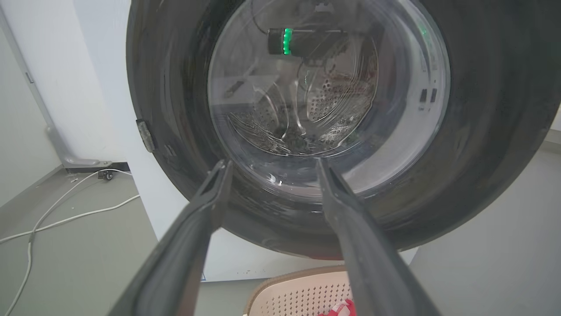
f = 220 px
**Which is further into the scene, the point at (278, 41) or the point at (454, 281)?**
the point at (454, 281)

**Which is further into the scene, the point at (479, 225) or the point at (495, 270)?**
the point at (479, 225)

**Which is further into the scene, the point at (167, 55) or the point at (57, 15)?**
the point at (57, 15)

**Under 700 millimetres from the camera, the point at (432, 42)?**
yes

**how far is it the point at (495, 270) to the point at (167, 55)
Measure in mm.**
about 946 millimetres

